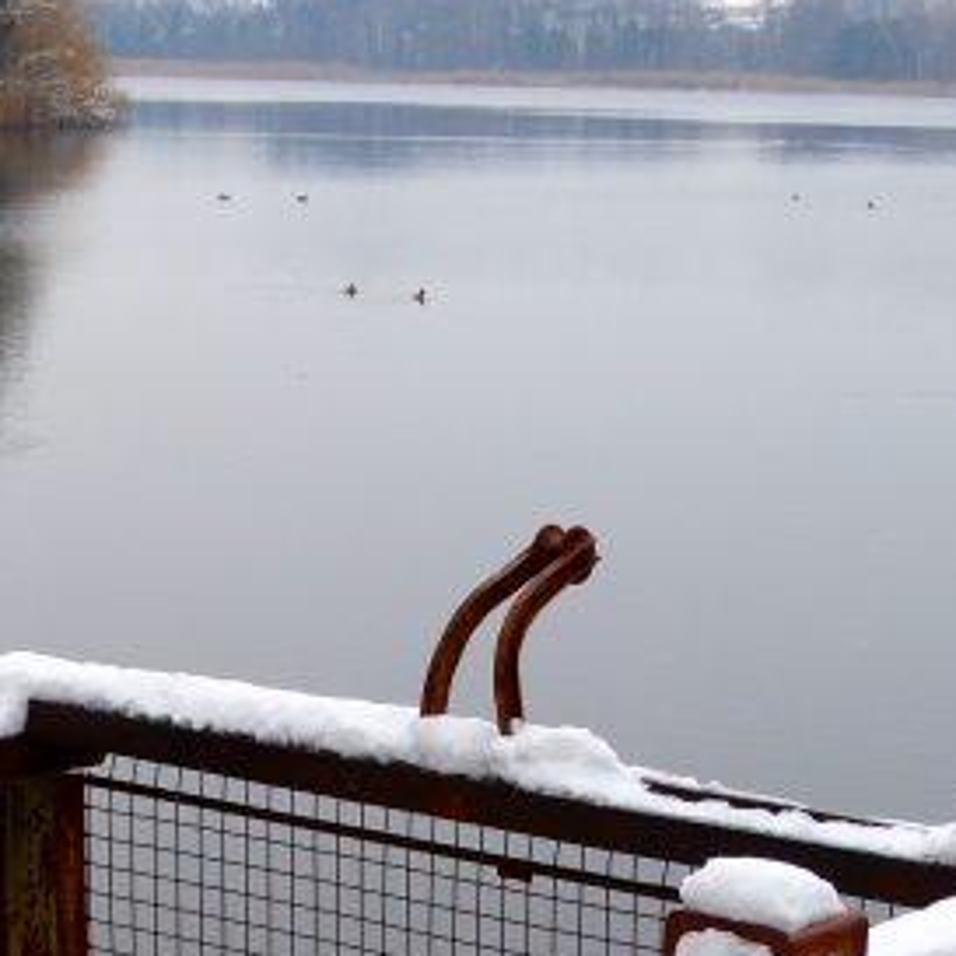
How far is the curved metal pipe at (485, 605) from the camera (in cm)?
385.7
